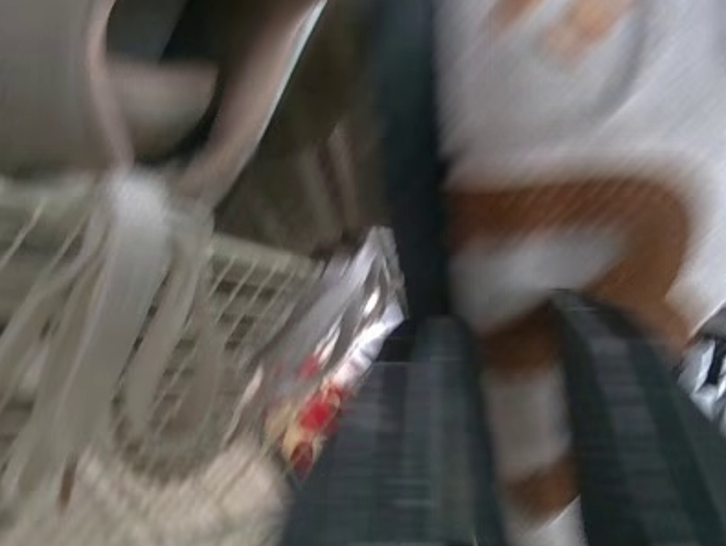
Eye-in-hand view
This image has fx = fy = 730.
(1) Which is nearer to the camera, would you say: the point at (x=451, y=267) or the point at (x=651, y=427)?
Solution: The point at (x=651, y=427).
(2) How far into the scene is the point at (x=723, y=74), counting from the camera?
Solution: Approx. 97 mm.
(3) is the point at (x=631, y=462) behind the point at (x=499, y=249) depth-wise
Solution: No.
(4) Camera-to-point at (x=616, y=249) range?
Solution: Approx. 100 mm.
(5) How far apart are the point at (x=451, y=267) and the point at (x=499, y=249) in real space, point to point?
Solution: Approx. 8 mm.
